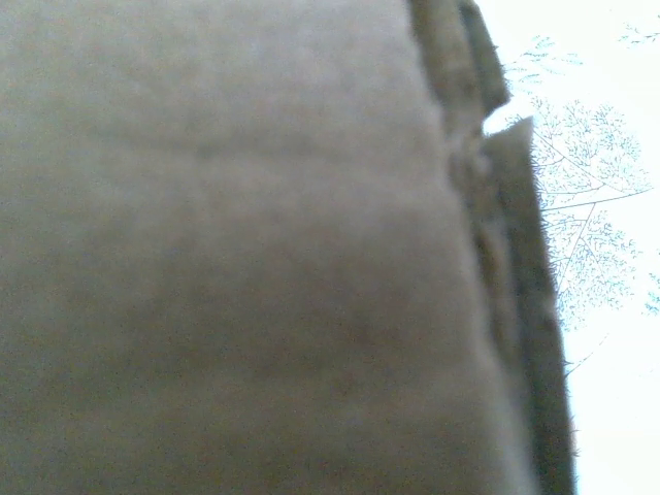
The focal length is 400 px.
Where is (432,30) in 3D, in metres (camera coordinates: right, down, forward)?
(0.044, -0.096, 0.176)

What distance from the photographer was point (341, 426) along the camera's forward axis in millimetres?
73

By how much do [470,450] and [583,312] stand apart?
15.1cm

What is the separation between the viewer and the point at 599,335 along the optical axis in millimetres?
182

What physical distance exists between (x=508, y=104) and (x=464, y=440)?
15.9 centimetres

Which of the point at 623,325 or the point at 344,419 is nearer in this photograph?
the point at 344,419

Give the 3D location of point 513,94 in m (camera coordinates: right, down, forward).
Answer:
(0.081, -0.069, 0.179)

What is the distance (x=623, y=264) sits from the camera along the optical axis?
0.184 m

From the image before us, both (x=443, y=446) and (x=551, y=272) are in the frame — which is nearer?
(x=443, y=446)

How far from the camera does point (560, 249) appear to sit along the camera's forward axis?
7.12 inches

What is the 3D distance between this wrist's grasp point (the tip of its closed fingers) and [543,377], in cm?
12.7

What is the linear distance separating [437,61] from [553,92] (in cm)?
5.6

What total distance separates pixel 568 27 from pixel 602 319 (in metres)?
0.135

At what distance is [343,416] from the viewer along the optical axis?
7.6 centimetres

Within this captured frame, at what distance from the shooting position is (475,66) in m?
0.178

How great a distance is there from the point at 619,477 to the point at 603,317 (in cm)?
7.4

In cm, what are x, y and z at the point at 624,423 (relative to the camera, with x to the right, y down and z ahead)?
(13.4, 8.1, 18.3)

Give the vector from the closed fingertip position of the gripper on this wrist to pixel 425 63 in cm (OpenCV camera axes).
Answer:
(3.9, -11.6, 8.3)

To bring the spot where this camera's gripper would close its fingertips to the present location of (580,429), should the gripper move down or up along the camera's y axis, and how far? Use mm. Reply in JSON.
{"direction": "down", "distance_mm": 47}

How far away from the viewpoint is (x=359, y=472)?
0.186 feet

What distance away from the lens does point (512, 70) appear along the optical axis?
0.589 feet

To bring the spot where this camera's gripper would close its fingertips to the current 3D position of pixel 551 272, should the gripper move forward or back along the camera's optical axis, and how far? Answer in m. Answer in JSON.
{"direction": "forward", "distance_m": 0.087}

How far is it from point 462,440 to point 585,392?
15.3 centimetres

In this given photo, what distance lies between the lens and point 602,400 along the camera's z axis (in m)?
0.182
